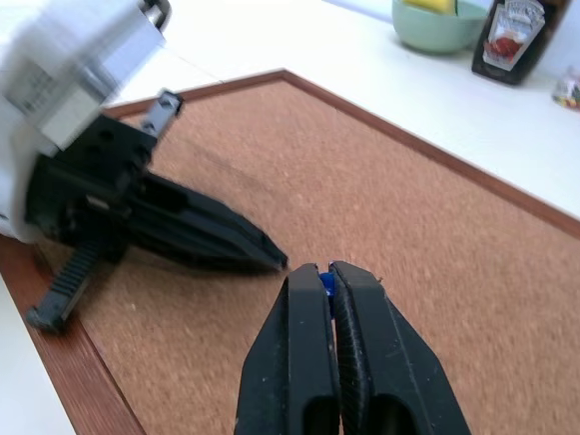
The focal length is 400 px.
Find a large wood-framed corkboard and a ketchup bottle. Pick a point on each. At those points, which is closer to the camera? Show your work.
Large wood-framed corkboard: at (499, 277), depth ≈ 21.0 cm
Ketchup bottle: at (519, 29), depth ≈ 44.8 cm
Comparison: 21.0 < 44.8
Closer: large wood-framed corkboard
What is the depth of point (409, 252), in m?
0.217
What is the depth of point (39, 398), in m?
0.154
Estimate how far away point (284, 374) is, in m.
0.063
